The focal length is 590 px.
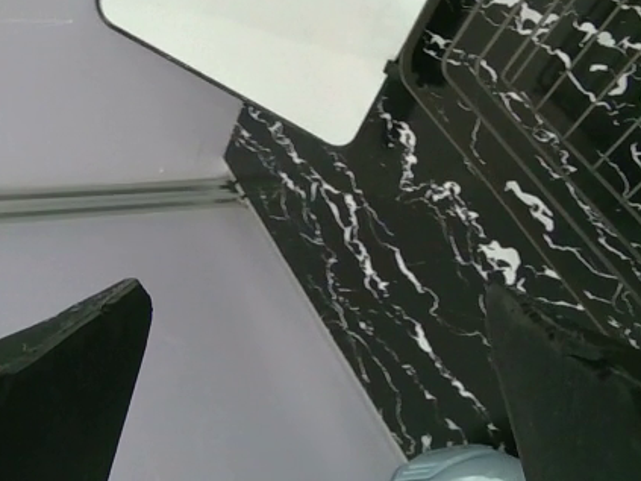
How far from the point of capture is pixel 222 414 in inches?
24.84

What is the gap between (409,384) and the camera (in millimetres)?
587

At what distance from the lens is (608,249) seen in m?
0.414

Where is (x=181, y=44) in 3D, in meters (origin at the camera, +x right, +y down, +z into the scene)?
(-0.137, -0.193, 0.572)

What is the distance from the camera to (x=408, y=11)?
1.605ft

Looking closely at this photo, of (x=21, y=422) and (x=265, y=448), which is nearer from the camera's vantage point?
(x=21, y=422)

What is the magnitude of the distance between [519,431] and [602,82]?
1.156 feet

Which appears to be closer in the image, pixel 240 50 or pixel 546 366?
pixel 546 366

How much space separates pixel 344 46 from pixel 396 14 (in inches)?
2.15

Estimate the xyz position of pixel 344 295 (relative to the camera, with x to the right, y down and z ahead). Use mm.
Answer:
(27, 59, 653)

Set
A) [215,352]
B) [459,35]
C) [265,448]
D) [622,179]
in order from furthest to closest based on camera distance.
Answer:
[215,352] > [265,448] > [459,35] > [622,179]

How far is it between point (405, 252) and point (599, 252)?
0.632ft

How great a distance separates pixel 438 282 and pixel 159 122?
412 millimetres

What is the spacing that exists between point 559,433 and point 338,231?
54.9cm

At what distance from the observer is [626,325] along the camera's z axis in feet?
1.349

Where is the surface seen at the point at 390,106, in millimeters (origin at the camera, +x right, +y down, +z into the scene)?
(68, -130, 567)

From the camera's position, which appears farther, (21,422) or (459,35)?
(459,35)

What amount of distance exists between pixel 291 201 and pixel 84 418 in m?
0.609

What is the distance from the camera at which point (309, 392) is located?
69.2 centimetres

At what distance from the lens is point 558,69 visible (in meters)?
0.428

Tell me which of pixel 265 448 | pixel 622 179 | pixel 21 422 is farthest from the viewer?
pixel 265 448

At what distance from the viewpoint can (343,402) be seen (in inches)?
26.79

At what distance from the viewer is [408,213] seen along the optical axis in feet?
1.850
